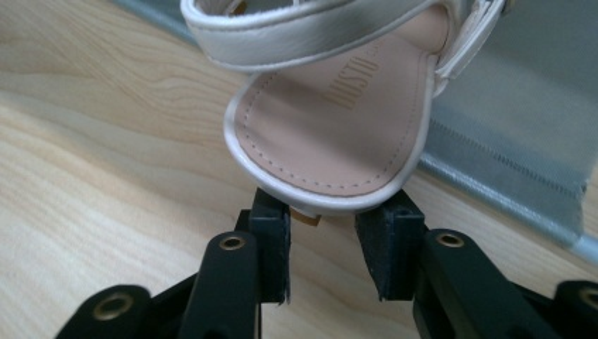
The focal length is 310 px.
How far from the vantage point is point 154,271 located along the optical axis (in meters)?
0.150

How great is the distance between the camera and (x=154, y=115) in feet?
0.572

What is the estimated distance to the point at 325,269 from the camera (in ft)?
0.491

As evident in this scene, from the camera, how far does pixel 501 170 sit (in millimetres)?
160

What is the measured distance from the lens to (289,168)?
8.1cm

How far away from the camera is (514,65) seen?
0.587 feet

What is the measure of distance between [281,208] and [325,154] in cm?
1.9

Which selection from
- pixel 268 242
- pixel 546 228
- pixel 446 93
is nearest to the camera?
pixel 268 242

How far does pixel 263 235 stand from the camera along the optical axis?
0.254ft

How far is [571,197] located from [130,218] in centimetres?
22.8

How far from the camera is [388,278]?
7.8 cm

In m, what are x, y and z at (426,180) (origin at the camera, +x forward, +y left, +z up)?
(0.161, -0.068, -0.005)

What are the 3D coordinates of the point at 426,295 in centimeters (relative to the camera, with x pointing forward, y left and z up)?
(7.2, -3.0, -2.9)

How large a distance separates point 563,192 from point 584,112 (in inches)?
2.01

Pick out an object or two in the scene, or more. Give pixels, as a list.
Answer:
- pale sandal (332,141)

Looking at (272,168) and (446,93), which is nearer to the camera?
(272,168)

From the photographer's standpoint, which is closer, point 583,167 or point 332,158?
point 332,158

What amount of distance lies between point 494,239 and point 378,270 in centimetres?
10.3
